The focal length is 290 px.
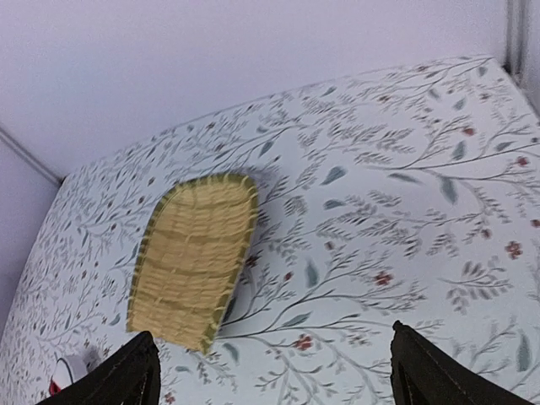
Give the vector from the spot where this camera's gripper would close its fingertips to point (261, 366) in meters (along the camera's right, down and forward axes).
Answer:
(-0.010, 0.100, 0.142)

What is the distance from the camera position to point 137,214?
44.8cm

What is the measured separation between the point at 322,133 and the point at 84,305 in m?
0.458

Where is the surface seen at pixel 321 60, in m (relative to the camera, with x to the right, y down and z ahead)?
(0.078, -0.221, 0.411)

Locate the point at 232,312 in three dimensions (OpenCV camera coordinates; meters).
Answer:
(-0.040, 0.115, 0.280)

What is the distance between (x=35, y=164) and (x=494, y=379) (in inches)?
43.70

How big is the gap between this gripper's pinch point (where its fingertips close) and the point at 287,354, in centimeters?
16.5

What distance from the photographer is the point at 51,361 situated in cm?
34.6

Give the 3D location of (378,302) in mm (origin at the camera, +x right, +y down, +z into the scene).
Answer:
(93, 88, 228)

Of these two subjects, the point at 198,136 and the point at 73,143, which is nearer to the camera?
the point at 198,136

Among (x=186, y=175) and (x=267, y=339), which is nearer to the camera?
(x=267, y=339)

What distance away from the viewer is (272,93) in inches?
18.78

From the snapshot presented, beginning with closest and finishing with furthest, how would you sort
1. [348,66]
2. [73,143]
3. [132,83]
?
[348,66], [132,83], [73,143]

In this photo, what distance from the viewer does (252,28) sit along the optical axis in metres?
0.378

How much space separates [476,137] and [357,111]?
0.163m

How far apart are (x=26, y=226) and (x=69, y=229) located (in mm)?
311

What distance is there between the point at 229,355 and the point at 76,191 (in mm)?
639

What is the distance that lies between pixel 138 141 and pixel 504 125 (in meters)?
0.691

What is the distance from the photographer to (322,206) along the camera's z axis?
1.013 ft

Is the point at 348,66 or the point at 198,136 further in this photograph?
the point at 198,136

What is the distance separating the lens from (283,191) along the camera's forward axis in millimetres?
343

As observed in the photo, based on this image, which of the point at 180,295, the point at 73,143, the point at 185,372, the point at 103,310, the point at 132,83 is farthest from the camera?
the point at 73,143

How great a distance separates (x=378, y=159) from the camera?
31.2 centimetres

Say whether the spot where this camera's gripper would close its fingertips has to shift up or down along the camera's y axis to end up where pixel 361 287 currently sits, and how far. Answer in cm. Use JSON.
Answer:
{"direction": "down", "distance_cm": 2.5}

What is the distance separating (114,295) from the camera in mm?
367

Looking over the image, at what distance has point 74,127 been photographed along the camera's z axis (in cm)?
59.2

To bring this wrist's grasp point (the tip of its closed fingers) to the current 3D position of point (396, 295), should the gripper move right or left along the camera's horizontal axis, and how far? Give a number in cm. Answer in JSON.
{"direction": "right", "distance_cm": 10.7}
